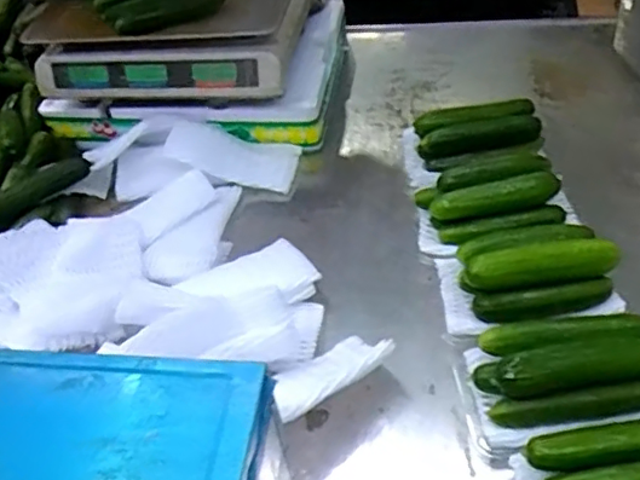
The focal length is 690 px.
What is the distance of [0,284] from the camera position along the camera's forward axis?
2.346ft

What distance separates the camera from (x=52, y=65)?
804mm

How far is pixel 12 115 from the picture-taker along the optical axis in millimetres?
891

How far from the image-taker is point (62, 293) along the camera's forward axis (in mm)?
710

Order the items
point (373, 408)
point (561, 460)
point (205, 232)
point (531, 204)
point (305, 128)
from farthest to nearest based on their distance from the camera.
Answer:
point (305, 128) > point (205, 232) > point (531, 204) > point (373, 408) > point (561, 460)

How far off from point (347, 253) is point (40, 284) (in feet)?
1.09

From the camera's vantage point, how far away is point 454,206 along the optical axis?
71.0 cm

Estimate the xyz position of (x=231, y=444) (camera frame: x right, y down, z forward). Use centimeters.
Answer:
(-5.5, 12.7, 43.0)

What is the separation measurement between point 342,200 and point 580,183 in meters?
0.27

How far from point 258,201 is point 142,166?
0.15 metres

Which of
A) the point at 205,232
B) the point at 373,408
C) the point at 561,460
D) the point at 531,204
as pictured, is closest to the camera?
the point at 561,460

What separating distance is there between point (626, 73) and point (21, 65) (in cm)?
84.6

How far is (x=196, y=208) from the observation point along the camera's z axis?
2.632 feet

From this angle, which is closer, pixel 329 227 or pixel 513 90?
pixel 329 227

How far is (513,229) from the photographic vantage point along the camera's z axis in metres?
0.70

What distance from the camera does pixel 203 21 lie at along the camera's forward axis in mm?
816

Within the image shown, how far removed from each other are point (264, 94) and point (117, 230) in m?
0.23

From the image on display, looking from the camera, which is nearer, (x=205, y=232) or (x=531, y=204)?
(x=531, y=204)

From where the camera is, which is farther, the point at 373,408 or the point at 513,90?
the point at 513,90

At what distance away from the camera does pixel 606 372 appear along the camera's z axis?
0.57 metres

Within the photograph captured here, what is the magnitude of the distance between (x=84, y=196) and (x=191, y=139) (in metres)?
0.15

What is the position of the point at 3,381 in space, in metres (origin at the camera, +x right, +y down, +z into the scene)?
(-0.224, 0.100, 0.480)

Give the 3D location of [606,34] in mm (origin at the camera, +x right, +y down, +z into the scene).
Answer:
(399, -287, 973)
